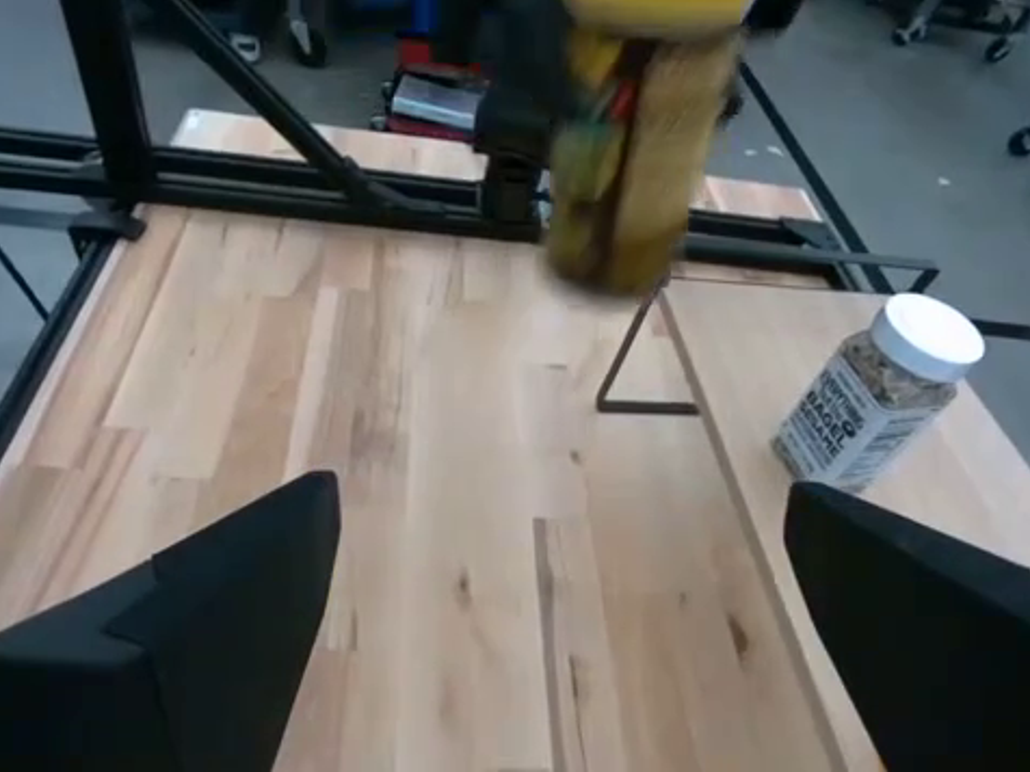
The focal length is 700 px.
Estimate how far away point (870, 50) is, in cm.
352.5
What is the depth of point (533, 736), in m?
0.408
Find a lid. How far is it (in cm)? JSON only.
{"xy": [922, 331], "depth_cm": 30.5}
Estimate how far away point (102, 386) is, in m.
0.523
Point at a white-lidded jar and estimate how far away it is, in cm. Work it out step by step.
Position in the image: (879, 392)
Edge pixels: (795, 476), (955, 309)
Apparent size = √((955 - 795)² + (476 - 309)²) = 231 px
Real size ≈ 11.1 cm
Depth = focal length × real size / apparent size = 700 × 11.1 / 231 = 33.6 cm
